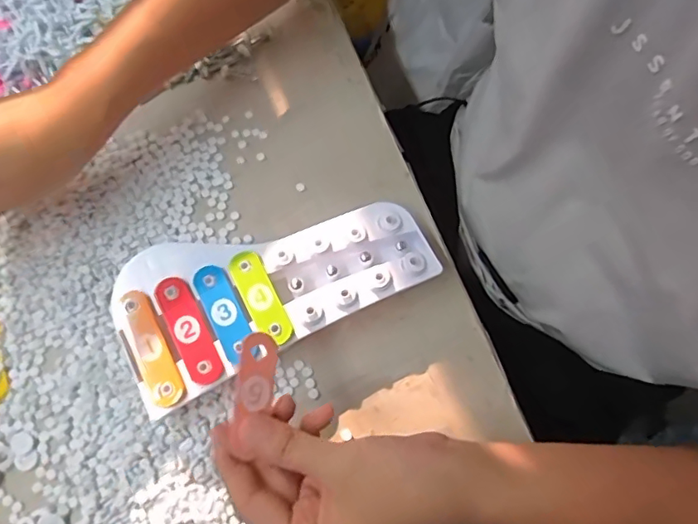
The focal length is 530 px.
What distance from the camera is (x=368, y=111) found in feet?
1.517

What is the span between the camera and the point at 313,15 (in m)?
0.491

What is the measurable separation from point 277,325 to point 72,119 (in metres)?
0.189

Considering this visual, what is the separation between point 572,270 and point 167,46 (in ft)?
1.074

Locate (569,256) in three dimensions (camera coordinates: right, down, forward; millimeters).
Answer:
(161, -4, 386)

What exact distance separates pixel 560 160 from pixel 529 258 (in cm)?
8.4

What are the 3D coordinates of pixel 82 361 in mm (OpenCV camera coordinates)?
(-198, 74, 393)

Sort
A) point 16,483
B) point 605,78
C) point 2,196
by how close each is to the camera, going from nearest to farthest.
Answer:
point 605,78 → point 2,196 → point 16,483

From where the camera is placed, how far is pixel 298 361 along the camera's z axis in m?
0.396

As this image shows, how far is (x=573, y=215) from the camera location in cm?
37.0

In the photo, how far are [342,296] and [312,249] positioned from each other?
0.041 m

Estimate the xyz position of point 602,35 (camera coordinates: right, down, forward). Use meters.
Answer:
(0.134, -0.120, 0.279)

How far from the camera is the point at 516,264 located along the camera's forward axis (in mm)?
424

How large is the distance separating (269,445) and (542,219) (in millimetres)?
252

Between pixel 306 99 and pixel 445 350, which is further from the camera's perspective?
pixel 306 99

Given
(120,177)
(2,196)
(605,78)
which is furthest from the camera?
(120,177)

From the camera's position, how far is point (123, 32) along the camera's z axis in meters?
0.348

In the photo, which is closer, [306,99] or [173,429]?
[173,429]

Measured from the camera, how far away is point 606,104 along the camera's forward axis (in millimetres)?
312

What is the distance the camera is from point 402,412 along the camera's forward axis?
386 millimetres

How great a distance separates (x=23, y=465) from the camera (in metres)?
0.374

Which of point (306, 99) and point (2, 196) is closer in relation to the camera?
point (2, 196)

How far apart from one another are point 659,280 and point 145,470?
36.3cm
